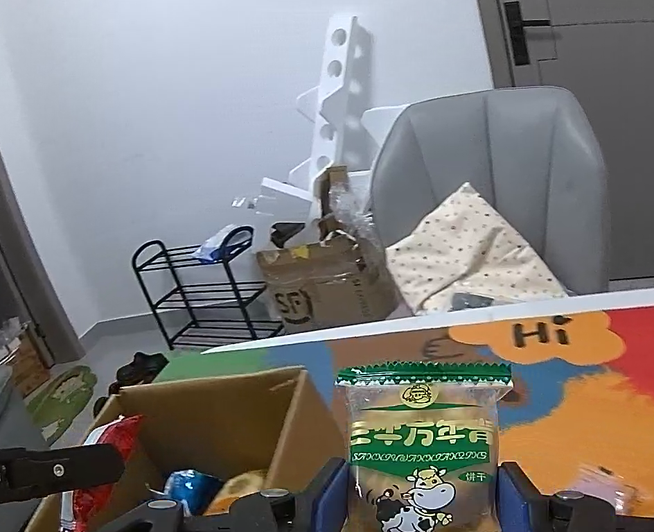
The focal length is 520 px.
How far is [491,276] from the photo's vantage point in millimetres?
974

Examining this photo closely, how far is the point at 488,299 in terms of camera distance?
0.897m

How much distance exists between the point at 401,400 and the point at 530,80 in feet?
5.935

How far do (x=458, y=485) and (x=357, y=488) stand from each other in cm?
2.7

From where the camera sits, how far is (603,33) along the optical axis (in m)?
1.499

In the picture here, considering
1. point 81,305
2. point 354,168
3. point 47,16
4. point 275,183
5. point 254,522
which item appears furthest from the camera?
point 81,305

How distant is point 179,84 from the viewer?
6.820 feet

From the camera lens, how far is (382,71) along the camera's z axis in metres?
1.821

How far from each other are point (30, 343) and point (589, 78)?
9.943 feet

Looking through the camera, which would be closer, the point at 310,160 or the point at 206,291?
the point at 310,160

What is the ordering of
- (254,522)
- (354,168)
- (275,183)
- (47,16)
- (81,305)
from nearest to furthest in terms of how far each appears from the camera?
(254,522) < (275,183) < (354,168) < (47,16) < (81,305)

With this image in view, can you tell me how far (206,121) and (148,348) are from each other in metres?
1.162

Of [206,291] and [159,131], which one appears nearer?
[159,131]

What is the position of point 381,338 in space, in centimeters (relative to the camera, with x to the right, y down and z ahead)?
(5.5, 7.3, 52.1)

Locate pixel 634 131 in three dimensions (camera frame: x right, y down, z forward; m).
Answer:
(1.076, -0.530, 1.597)

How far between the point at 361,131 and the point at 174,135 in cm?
85.9

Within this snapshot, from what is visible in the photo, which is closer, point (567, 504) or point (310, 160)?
point (567, 504)

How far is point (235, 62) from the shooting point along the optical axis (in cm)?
196.6

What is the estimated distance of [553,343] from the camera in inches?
16.69

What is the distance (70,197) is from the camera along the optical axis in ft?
8.270

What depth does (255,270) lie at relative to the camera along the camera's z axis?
2.140 meters

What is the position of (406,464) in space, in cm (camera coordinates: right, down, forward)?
(2.0, 5.1, 12.5)

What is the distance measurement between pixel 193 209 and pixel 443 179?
152.1 centimetres
